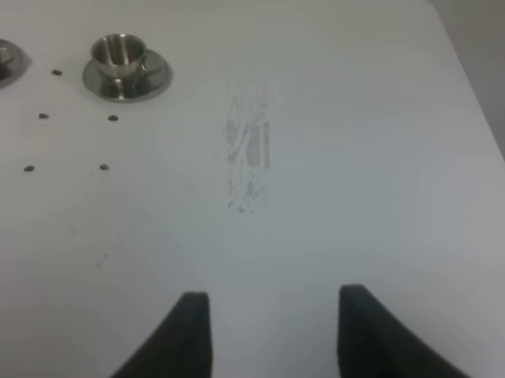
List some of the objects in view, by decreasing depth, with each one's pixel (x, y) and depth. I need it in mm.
- metal saucer: [157, 77]; 541 mm
- metal cup: [120, 58]; 537 mm

